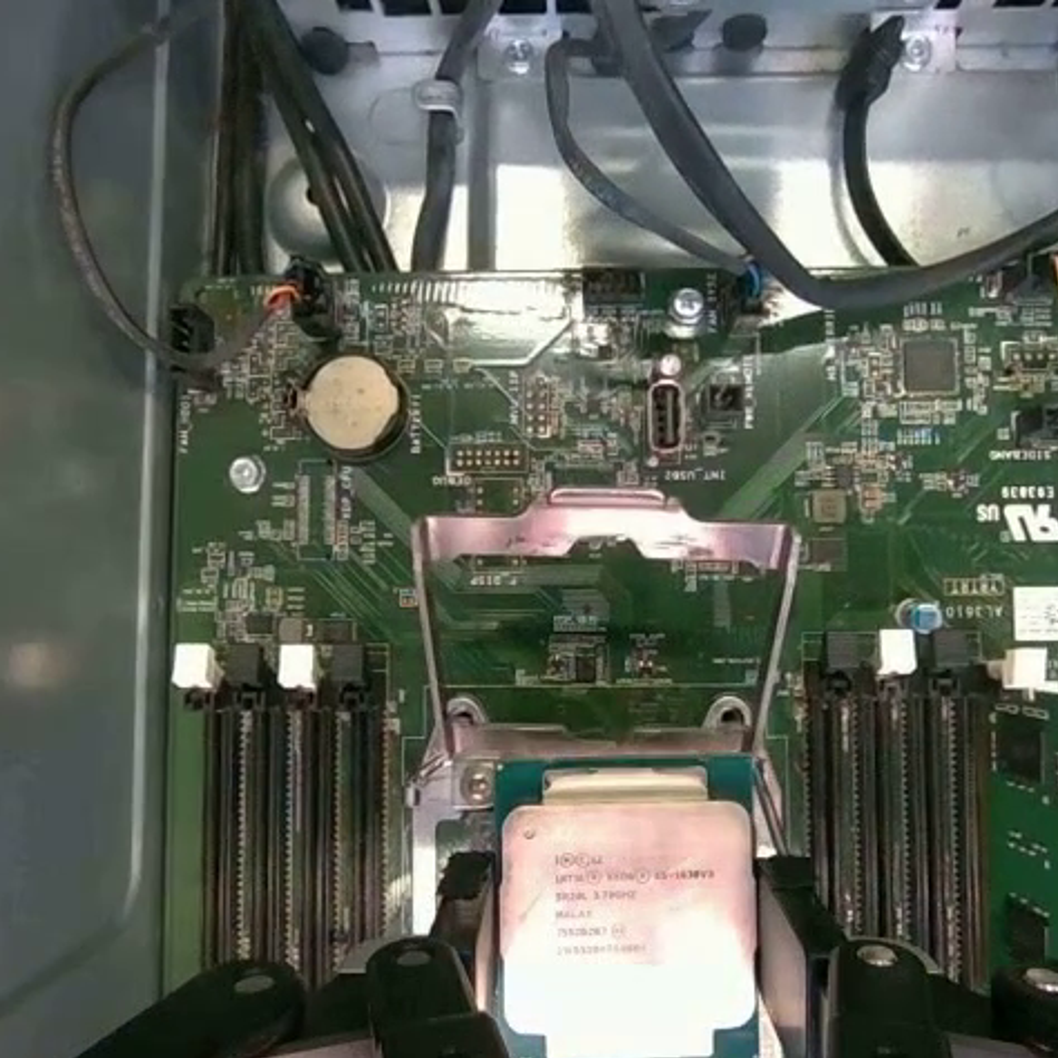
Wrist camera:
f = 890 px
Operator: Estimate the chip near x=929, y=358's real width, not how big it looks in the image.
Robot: around 0.5 inches
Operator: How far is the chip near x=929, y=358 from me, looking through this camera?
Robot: around 7.4 inches
